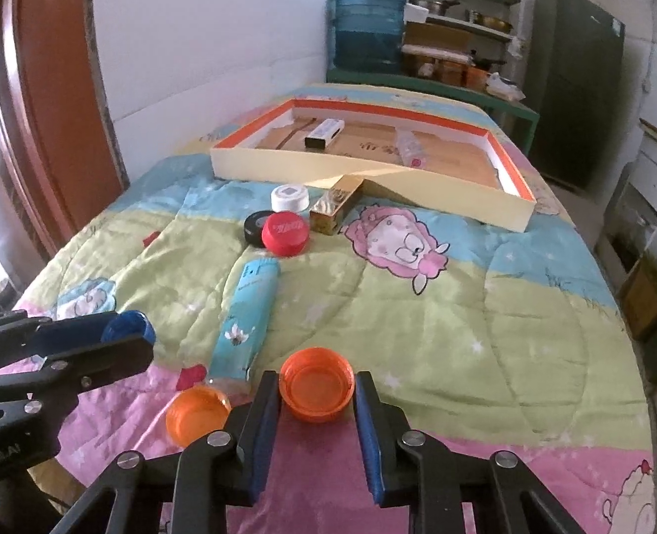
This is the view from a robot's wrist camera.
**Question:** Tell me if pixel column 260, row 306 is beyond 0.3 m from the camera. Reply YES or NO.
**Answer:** NO

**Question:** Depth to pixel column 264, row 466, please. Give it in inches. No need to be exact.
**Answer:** 3 in

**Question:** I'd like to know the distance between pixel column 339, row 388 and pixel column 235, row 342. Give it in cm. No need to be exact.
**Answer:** 5 cm

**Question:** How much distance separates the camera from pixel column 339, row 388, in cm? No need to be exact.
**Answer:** 12 cm

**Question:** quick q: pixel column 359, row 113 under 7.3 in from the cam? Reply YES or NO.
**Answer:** NO

